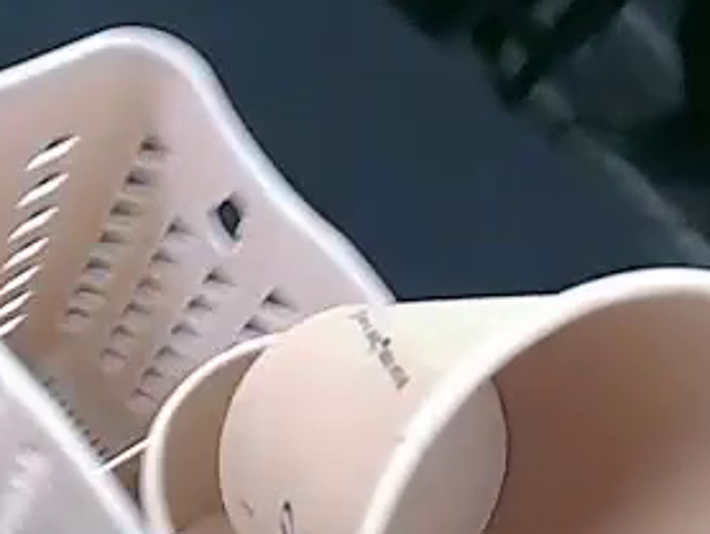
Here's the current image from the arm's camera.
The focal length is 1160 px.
Q1. farther from camera: point (x=108, y=356) than point (x=269, y=318)? Yes or no?
A1. Yes

Q2. What depth does the camera see point (x=578, y=210) at? Use cm.
A2. 47.1

Q3. Okay, point (x=376, y=200) versus point (x=103, y=228): which one's closer to the camera?
A3. point (x=103, y=228)

Q4. Distance from point (x=26, y=489) to point (x=269, y=318)? Use cm.
A4. 7.2

Q5. What's the straight distance from point (x=108, y=356) over to point (x=103, y=228)? Use cm.
A5. 5.6

Q6. Work out how far point (x=26, y=489) is from the camera's viewpoint. Use cm.
A6. 24.6

Q7. What is the distance between the camera and point (x=75, y=116)? Use cm.
A7. 26.0

Q8. Estimate, in the real 3D scene, the distance from point (x=75, y=116) to point (x=578, y=210). Use cm.
A8. 25.9

